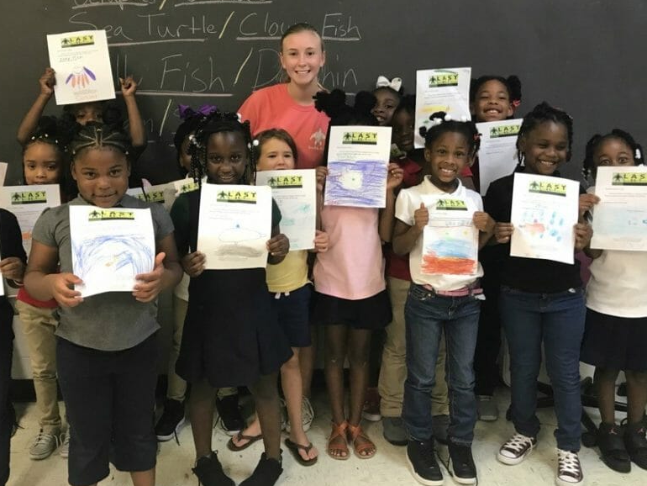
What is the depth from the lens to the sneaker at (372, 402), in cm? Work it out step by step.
Opposite edges: (371, 387), (371, 422)
Real span parallel to the image plane ≈ 15.9 cm
Apparent span = 422 − 387 = 35 px
Focal length ≈ 580 px
Distance from the camera = focal length × real span / apparent span = 580 × 15.9 / 35 = 263.5 cm
